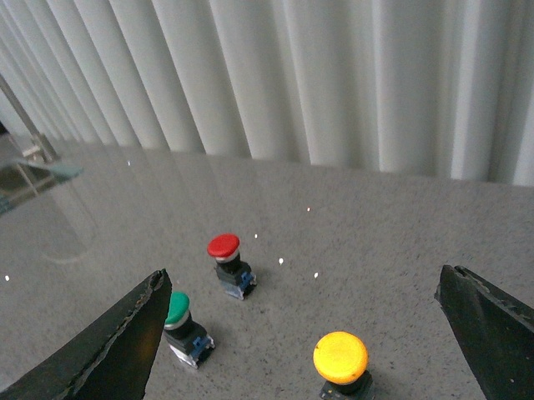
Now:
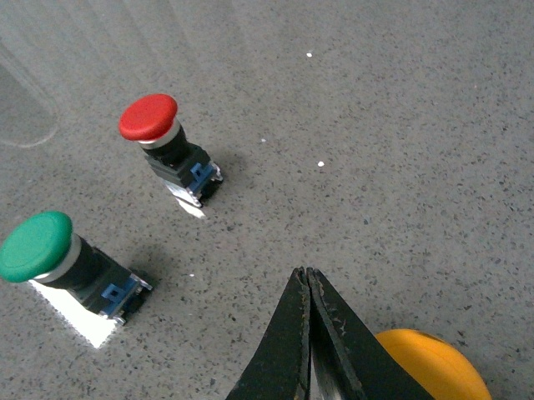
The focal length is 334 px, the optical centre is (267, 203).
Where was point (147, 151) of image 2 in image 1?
[220, 264]
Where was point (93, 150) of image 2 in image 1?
[167, 264]
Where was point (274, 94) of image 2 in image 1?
[287, 233]
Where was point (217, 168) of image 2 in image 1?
[254, 276]
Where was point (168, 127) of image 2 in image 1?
[233, 251]
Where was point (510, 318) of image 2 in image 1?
[416, 354]
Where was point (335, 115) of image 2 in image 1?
[324, 246]
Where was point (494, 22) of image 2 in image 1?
[414, 196]
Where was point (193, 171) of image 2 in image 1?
[242, 276]
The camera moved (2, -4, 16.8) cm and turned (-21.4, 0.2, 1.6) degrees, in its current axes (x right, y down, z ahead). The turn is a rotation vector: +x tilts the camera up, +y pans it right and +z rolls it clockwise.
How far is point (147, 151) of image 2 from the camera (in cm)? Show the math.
Match in image 1: (220, 264)
Lens distortion: small
With the camera's turn undone = (220, 264) rotated by (21.4, -0.2, -1.6) degrees = (219, 139)
Shift in x = 219 − 147 = 72 px
Pixels from centre = 219 − 267 = -48 px
Depth = (focal length × move right − pixels from centre × move ahead) ÷ shift = (334 × 2 − (-48) × 16.8) ÷ 72 = (668 − (-806.4)) ÷ 72 = 1474.4 ÷ 72 = 20.5 cm
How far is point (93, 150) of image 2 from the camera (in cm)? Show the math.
Match in image 1: (167, 264)
Lens distortion: small
With the camera's turn undone = (167, 264) rotated by (21.4, -0.2, -1.6) degrees = (166, 141)
Shift in x = 166 − 93 = 73 px
Pixels from centre = 166 − 267 = -101 px
Depth = (focal length × move right − pixels from centre × move ahead) ÷ shift = (334 × 2 − (-101) × 16.8) ÷ 73 = (668 − (-1696.8)) ÷ 73 = 2364.8 ÷ 73 = 32.4 cm
